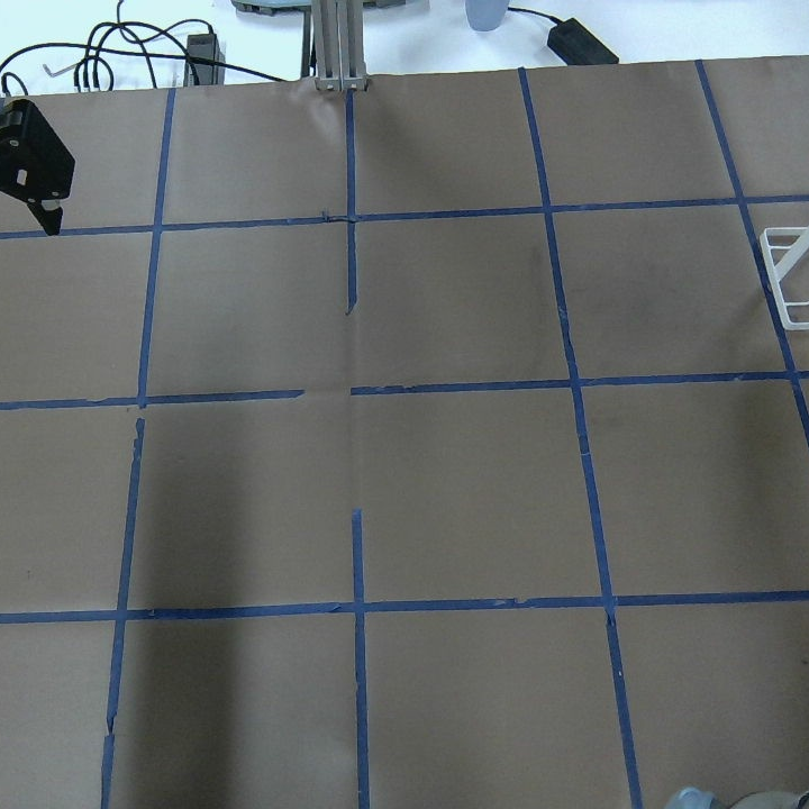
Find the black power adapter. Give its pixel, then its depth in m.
(567, 38), 1.162 m
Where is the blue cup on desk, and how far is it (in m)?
(482, 15), 1.183 m
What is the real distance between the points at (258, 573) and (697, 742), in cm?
44.0
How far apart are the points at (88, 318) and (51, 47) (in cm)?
56.8
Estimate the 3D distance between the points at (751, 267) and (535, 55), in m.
0.487
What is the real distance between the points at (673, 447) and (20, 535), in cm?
70.0
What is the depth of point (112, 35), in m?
1.223
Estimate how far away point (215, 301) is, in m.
0.945
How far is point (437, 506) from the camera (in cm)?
82.7
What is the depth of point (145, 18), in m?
1.253
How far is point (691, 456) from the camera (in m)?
0.830
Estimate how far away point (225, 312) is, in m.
0.938
